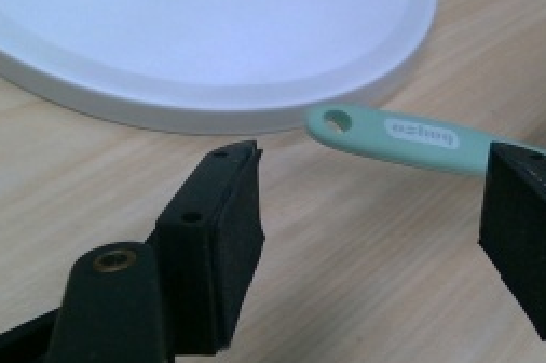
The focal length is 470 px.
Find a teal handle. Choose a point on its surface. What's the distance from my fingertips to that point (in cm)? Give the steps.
Where the fingertips would meet: pixel (382, 210), depth ~ 11.4 cm
Teal handle: pixel (402, 139), depth ~ 13.2 cm
Ahead = object depth - fingertip depth = 13.2 - 11.4 = 1.8 cm
Right of the fingertips ~ 0.7 cm
Down from the fingertips ~ -1.9 cm
Distance = sqrt(ahead**2 + right**2 + down**2) = sqrt(1.8**2 + 0.7**2 + (-1.9)**2) = 2.7 cm
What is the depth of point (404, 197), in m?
0.162
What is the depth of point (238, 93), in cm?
15.4
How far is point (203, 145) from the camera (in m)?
0.153
